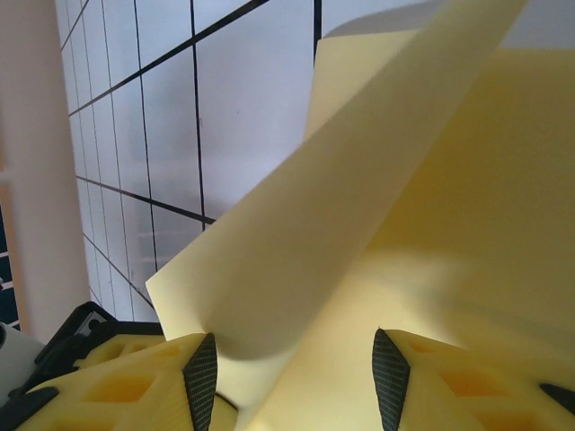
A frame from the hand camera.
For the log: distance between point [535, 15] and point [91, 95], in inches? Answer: 18 in
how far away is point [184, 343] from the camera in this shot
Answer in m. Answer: 0.08 m
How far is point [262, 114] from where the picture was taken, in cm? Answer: 15 cm
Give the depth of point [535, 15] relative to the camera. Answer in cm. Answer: 7 cm
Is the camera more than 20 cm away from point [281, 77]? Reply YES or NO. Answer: NO
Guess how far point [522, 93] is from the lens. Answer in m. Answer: 0.08 m
